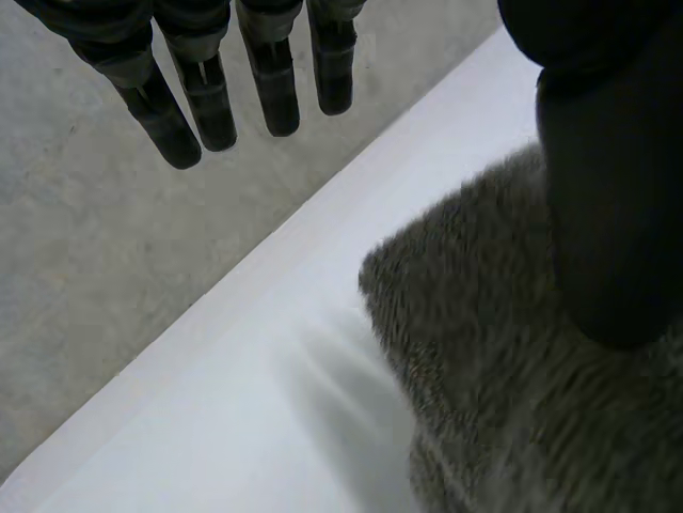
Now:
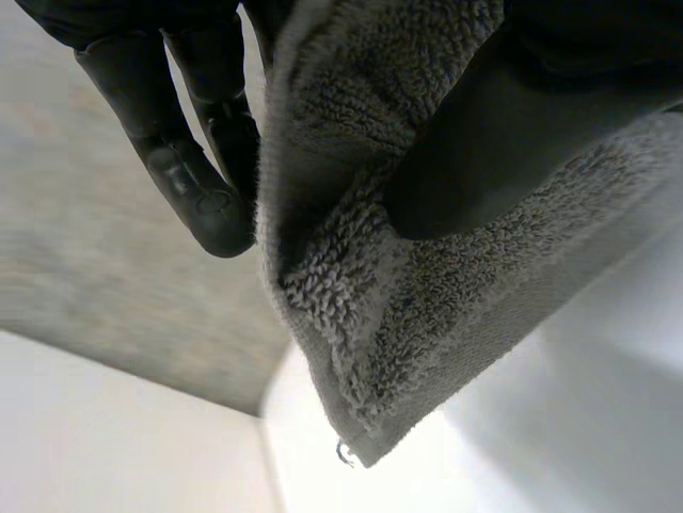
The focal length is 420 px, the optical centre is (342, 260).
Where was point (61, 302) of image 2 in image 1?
out of view
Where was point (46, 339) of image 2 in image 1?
out of view
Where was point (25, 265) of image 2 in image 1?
out of view
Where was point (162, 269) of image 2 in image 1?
out of view
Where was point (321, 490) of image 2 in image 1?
out of view
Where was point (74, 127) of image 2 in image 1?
out of view
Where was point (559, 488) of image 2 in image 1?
out of view
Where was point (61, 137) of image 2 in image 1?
out of view
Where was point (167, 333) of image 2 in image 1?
out of view
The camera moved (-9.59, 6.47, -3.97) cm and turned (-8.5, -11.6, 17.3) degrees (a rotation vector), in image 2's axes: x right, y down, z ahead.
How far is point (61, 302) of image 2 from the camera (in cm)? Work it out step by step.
Match in image 1: out of view, so can't triangulate
Depth by eye ≈ 56.8 cm
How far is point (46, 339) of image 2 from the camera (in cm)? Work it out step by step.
Match in image 1: out of view, so can't triangulate
Depth by eye ≈ 57.1 cm
